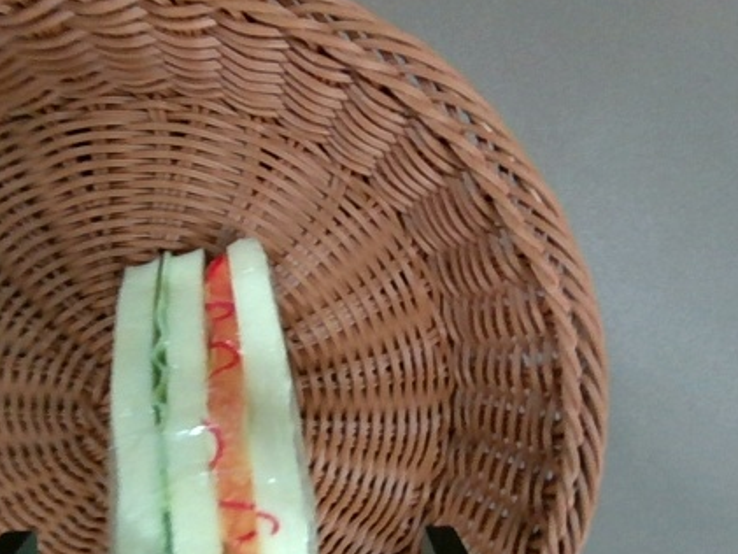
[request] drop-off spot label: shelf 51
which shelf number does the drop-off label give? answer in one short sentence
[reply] the label says shelf 51.
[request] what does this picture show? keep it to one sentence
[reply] a wrapped sandwich lies in a round brown wicker basket on a plain grey surface.
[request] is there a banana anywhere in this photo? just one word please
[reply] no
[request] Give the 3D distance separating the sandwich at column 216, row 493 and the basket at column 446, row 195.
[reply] 0.112 m.
